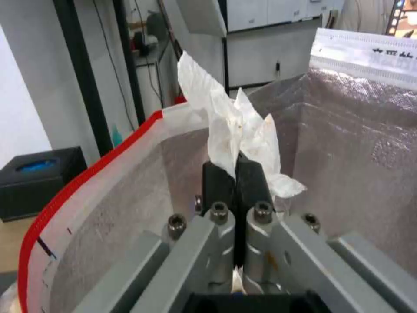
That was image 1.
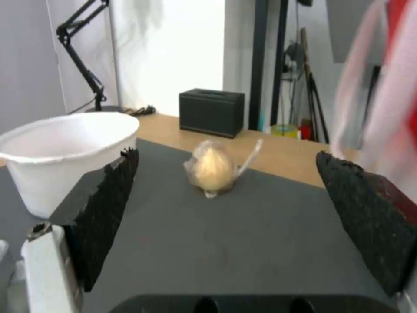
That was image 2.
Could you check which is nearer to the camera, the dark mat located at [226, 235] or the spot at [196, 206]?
The dark mat located at [226, 235]
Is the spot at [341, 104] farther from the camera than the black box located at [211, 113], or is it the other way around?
The black box located at [211, 113]
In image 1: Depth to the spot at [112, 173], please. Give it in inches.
7.8 inches
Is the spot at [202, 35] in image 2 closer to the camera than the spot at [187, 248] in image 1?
No
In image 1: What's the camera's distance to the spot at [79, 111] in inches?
32.1 inches
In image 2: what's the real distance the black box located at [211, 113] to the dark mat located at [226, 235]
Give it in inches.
16.0 inches
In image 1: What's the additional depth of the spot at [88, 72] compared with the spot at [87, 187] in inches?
20.3 inches
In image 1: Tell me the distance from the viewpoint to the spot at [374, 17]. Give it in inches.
55.9 inches
